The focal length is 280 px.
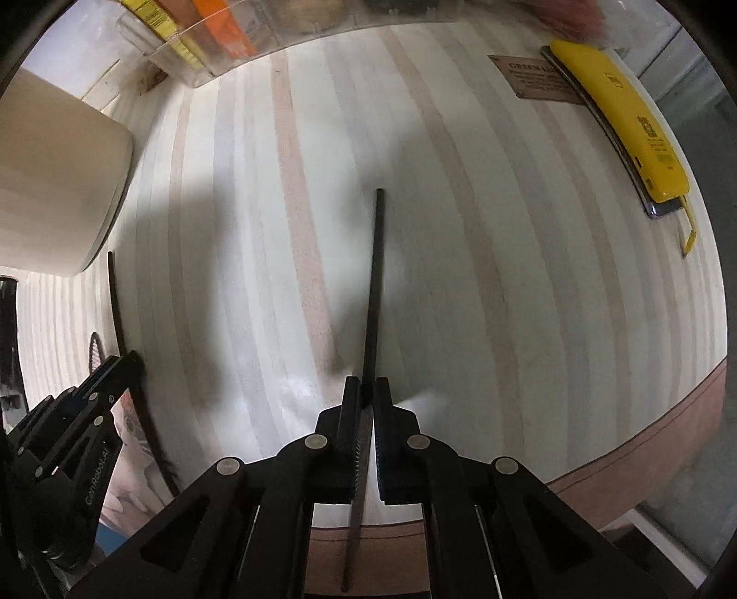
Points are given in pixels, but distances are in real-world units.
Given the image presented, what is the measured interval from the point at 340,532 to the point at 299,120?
0.864ft

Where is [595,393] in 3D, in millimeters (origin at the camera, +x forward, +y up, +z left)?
(120, -49, -134)

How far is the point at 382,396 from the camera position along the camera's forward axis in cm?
10.1

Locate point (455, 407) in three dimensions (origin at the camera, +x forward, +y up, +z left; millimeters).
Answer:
(133, -49, -45)

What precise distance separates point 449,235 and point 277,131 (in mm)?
131

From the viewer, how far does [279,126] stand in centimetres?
15.5

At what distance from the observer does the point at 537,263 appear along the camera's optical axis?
13.0cm

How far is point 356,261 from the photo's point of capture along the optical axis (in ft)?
0.467

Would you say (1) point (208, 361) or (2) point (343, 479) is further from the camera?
(1) point (208, 361)

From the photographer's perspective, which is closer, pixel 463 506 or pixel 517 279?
pixel 463 506

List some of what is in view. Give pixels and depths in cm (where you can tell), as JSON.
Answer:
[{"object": "brown plaque", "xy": [534, 76]}, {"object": "table", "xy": [506, 277], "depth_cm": 13.2}, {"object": "cream container", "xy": [60, 184]}]

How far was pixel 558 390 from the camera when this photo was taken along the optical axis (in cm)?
12.5

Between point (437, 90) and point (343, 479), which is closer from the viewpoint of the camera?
point (343, 479)

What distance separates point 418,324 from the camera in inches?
5.41

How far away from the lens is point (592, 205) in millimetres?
125

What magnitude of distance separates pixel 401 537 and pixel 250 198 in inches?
8.90

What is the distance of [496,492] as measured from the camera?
2.04 inches

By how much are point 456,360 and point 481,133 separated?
0.439 ft
